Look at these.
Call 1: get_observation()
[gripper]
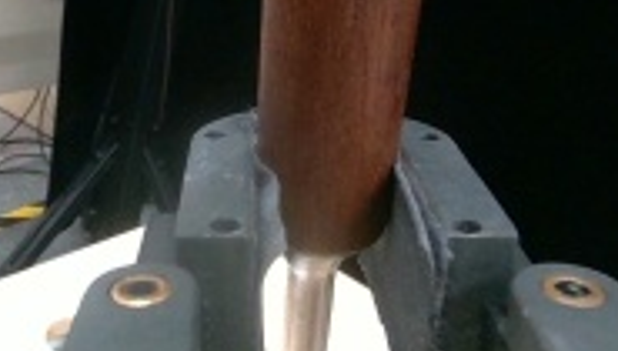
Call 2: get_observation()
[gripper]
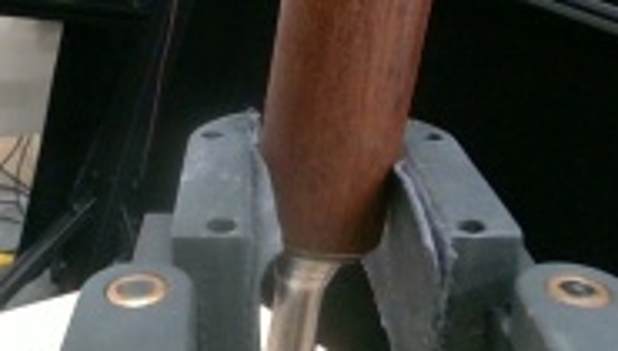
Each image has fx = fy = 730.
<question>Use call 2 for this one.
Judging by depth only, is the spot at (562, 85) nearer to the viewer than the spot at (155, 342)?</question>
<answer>no</answer>
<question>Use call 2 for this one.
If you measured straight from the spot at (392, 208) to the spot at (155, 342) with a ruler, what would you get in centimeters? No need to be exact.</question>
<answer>Best guess: 4cm.</answer>
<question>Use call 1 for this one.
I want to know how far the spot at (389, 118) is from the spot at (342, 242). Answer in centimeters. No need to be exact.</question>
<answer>Roughly 2cm in a straight line.</answer>
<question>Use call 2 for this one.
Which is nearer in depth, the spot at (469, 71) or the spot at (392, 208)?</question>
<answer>I'd say the spot at (392, 208).</answer>
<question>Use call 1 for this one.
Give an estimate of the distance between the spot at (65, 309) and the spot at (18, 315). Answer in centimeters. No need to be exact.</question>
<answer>Roughly 3cm in a straight line.</answer>
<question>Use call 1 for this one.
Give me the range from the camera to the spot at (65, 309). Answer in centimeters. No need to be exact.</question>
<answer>Roughly 52cm from the viewpoint.</answer>
